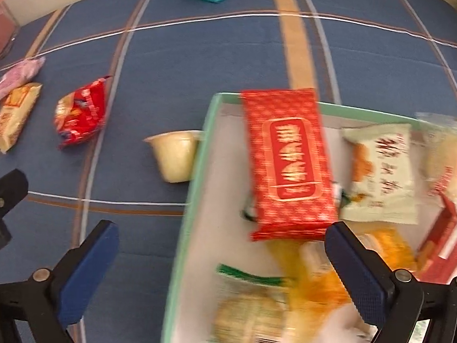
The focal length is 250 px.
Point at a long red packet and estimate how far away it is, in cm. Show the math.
Location: (288, 155)
Edge pixels: (251, 167), (328, 161)
Size in pixels = √((328 - 251)² + (167 - 161)²) = 77 px
Real size ≈ 5.3 cm
Depth = focal length · real size / size in pixels = 250 · 5.3 / 77 = 17.2 cm
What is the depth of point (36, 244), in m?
0.193
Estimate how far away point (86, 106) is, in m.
0.200
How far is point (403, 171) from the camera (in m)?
0.159
